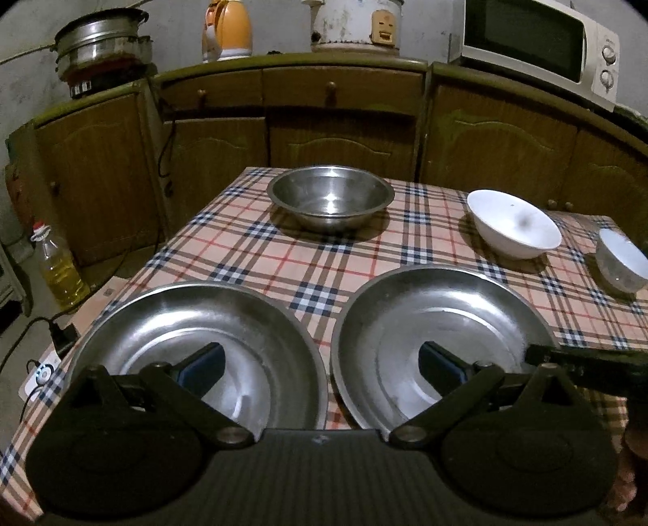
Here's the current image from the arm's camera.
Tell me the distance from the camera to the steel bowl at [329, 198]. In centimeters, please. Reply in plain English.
Roughly 44.0 cm.
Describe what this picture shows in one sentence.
A black gripper reaches over a table with a plaid cloth holding metal and white bowls, with wooden kitchen cabinets and a microwave behind it.
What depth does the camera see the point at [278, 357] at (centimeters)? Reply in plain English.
The depth is 23.5 cm.
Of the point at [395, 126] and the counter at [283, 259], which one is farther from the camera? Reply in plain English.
It's the point at [395, 126].
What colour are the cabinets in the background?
Brown
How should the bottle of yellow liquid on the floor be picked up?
Grip its body firmly and keep it upright.
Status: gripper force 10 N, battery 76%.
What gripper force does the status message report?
10 N
